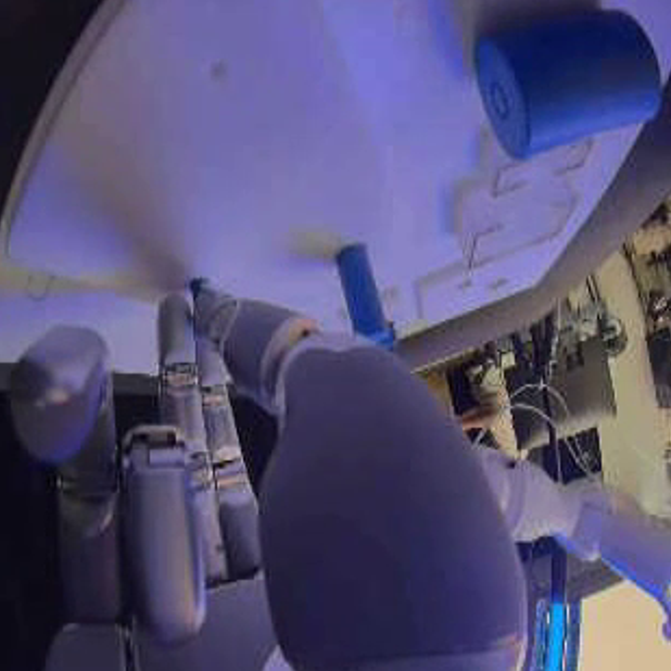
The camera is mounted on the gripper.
The segment joining the blue peg located at <361, 292> and point <422, 107> has a length of 2.6 in.
Checking point <422, 107> against point <372, 192>, the one with less depth is point <422, 107>.
Along the camera's viewing axis, the blue peg located at <361, 292> is 5.3 in out.
